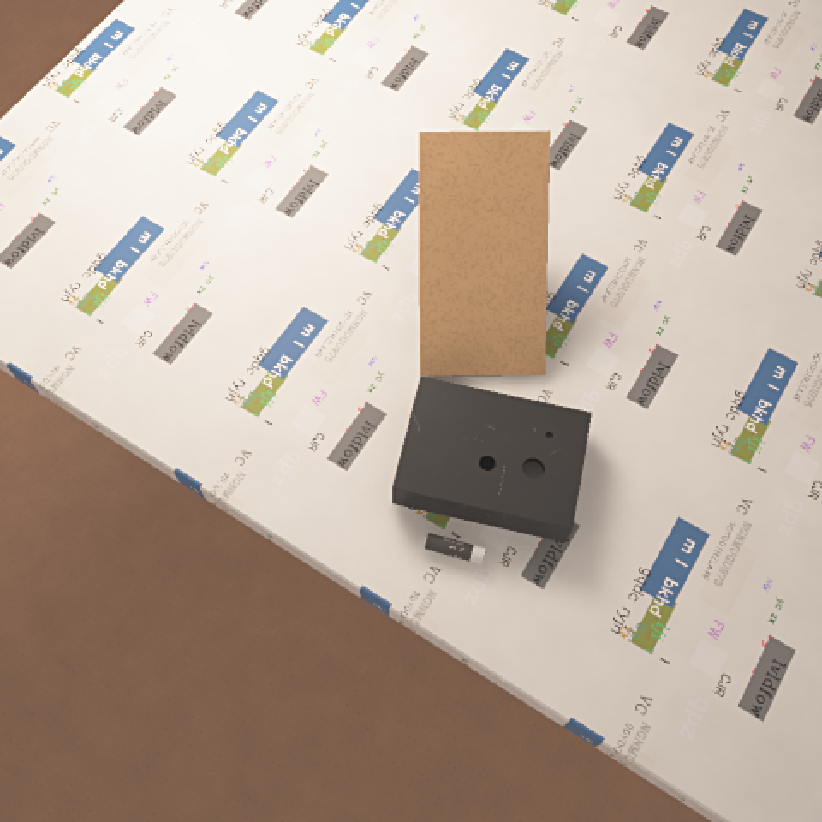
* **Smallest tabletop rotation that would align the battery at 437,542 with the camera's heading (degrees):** 77
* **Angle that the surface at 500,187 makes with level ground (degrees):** 36
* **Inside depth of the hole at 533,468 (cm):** 0.7
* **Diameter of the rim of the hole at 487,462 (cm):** 1.4
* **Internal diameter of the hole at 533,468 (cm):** 1.8
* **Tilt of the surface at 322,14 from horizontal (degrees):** 0
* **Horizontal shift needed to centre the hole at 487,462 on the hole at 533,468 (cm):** 3.9
